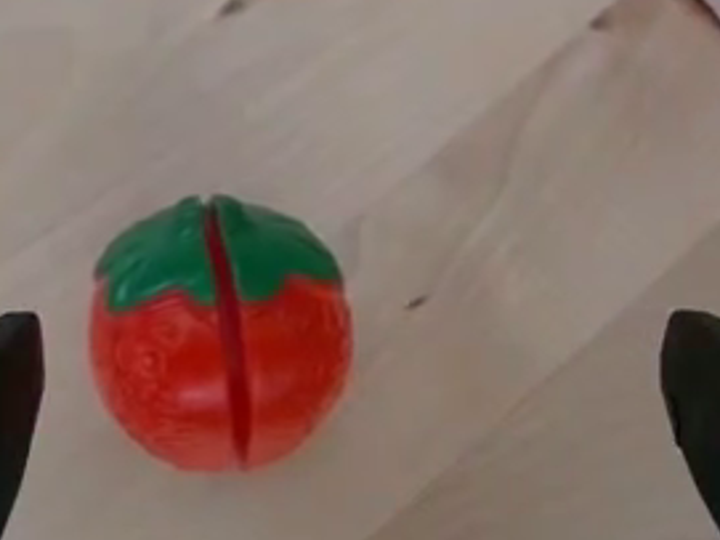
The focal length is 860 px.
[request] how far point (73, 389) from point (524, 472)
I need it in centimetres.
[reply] 8.1 centimetres
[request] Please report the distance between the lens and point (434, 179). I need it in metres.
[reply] 0.160 metres
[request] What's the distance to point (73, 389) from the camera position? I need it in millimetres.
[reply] 149 millimetres
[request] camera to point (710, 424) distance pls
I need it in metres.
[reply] 0.091 metres
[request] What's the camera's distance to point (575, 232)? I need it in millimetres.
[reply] 164 millimetres
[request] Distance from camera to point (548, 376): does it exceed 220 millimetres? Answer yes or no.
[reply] no
